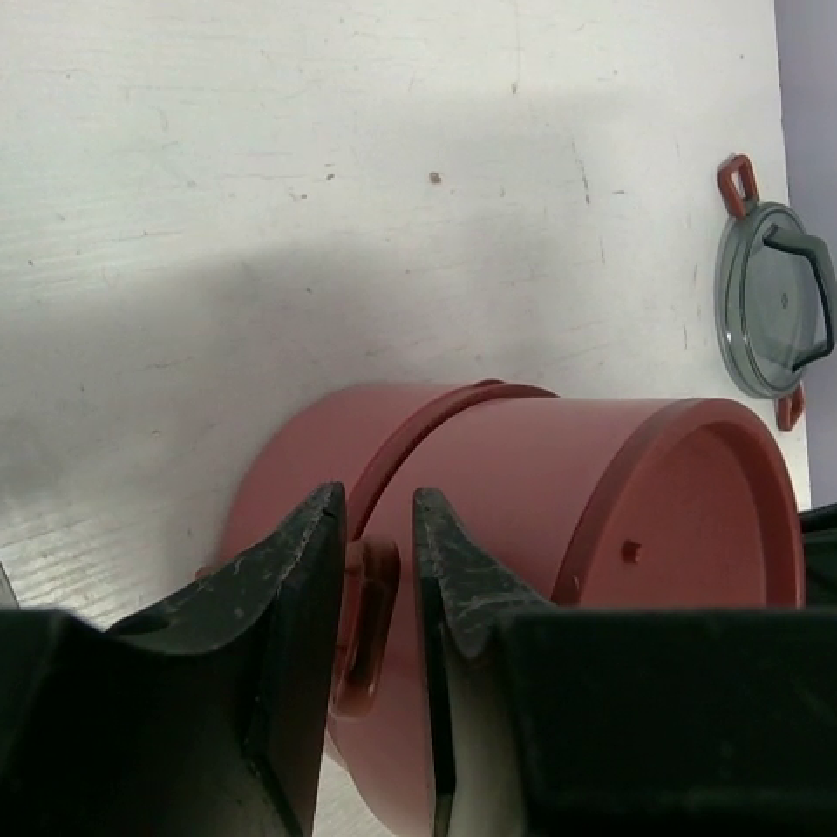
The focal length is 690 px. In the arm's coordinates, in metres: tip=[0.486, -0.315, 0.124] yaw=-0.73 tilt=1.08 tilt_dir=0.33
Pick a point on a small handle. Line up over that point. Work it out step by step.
Small handle: pixel (734, 170)
Going straight down, the gripper lands at: (174, 474)
Error right in the image ≈ 0.385 m
Error up in the image ≈ 0.189 m
Image right, in the arm's axes = (cos(yaw), sin(yaw)) = (cos(-0.73), sin(-0.73)) = (0.745, -0.667)
Image up, in the arm's axes = (-sin(yaw), cos(yaw)) = (0.667, 0.745)
Move = error right * image right + error up * image up = 0.385 * (0.745, -0.667) + 0.189 * (0.667, 0.745) = (0.413, -0.116) m
New position = tip + move = (0.486, -0.315) + (0.413, -0.116) = (0.899, -0.431) m
Length of the move = sqrt(0.413^2 + (-0.116)^2) = 0.429 m
Lined up before moving (within 0.02 m)? 0.429 >= 0.02, so no
